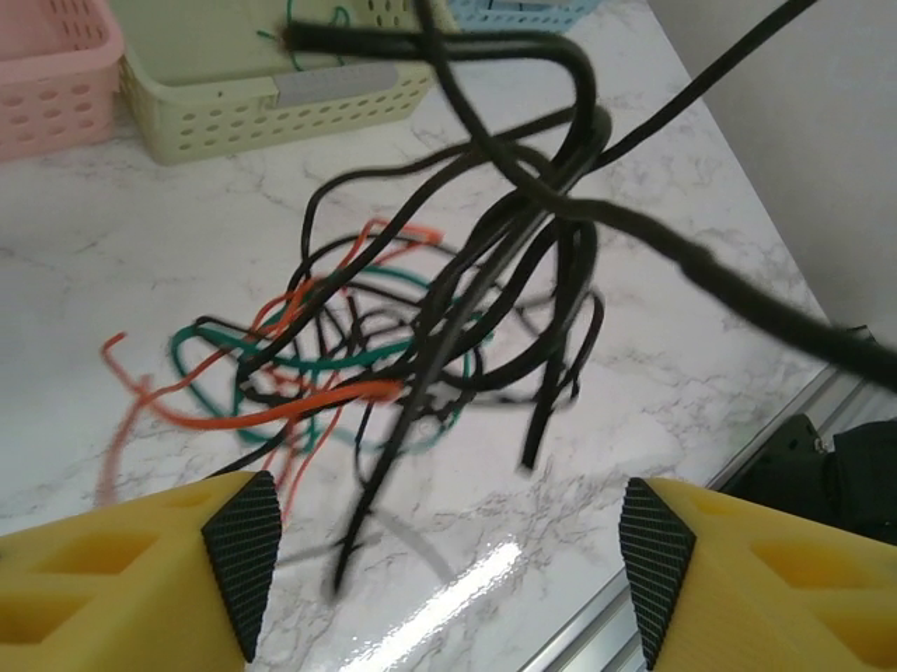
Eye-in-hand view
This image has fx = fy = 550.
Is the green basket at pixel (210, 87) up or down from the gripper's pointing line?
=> up
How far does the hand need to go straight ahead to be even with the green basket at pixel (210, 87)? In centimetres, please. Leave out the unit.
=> 23.0
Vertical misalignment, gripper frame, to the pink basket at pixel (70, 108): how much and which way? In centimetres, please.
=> up: 3.9
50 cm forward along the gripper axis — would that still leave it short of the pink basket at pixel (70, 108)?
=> No.
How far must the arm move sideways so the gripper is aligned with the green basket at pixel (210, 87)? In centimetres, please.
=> left: 12.5
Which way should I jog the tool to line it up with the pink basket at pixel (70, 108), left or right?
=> left
